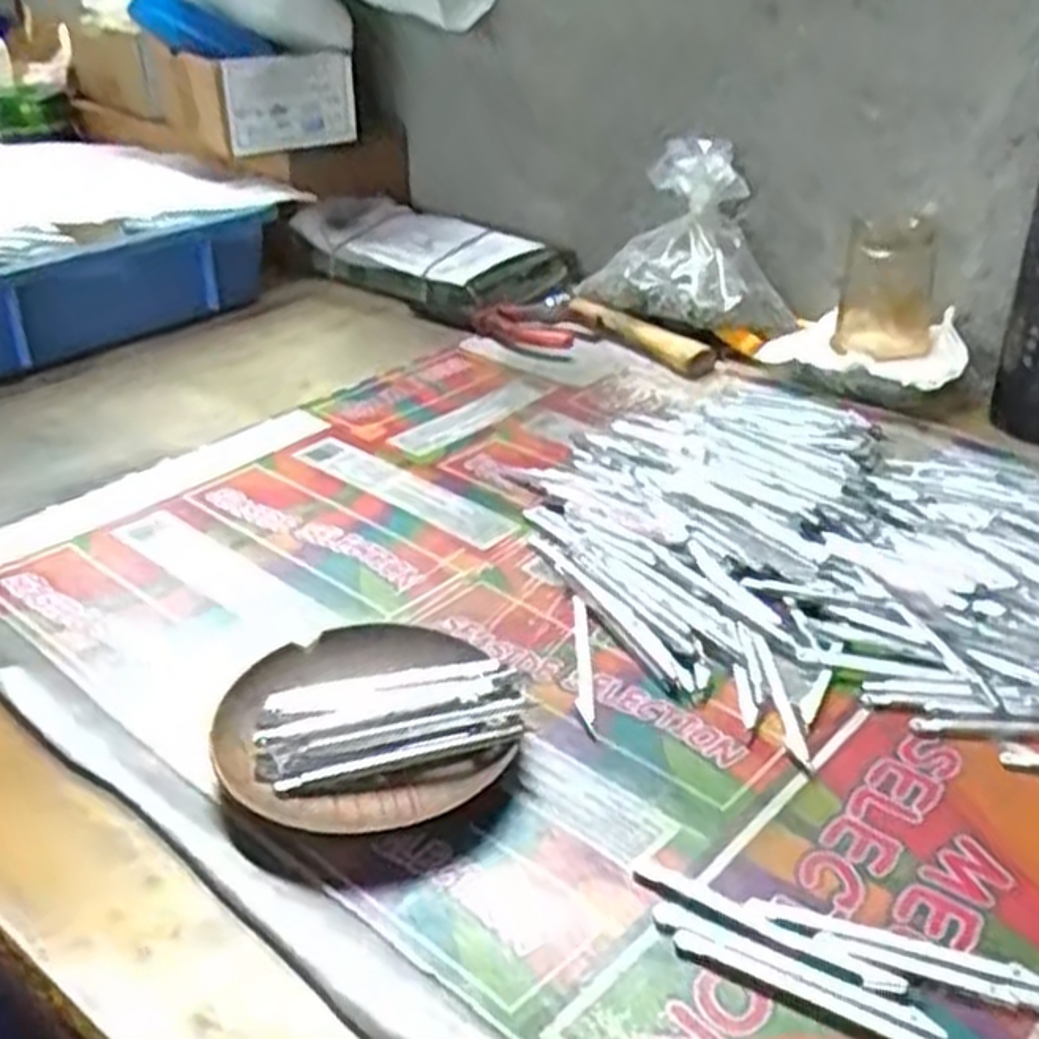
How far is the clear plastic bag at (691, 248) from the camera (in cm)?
75.5
